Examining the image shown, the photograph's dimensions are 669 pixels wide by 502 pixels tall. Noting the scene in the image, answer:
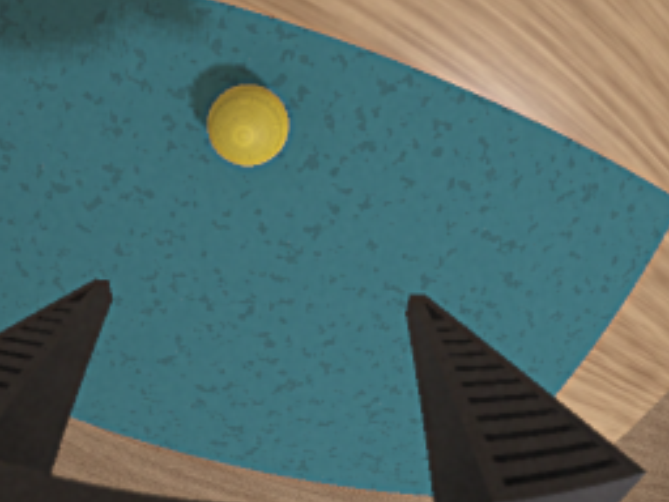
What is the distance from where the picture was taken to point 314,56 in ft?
0.792

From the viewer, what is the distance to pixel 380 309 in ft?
1.076

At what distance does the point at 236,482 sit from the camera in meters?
1.678

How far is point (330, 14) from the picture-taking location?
23.1 centimetres

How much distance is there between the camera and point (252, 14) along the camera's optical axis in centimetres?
22.7

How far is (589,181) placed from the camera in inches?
11.43

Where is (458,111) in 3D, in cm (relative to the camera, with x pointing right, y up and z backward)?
(7.4, 8.0, -26.2)

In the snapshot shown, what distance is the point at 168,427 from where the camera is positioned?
382mm

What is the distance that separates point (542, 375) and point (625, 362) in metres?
0.097

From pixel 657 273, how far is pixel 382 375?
0.811 feet

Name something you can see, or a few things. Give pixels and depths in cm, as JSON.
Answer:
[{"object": "ball", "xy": [246, 124], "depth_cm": 21.6}]

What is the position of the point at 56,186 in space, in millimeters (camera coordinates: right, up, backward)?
(-180, 39, -266)

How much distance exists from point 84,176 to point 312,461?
316 mm

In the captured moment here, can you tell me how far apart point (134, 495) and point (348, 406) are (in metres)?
0.351

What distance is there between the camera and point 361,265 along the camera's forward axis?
30.9cm
